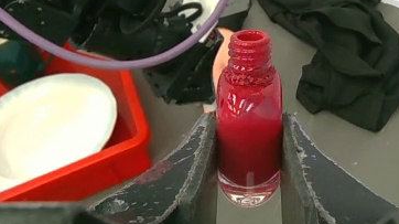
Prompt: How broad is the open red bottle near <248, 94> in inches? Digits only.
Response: 0.8

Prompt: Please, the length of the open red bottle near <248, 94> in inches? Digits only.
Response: 2.2

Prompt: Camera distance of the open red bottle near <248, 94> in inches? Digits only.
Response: 4.8

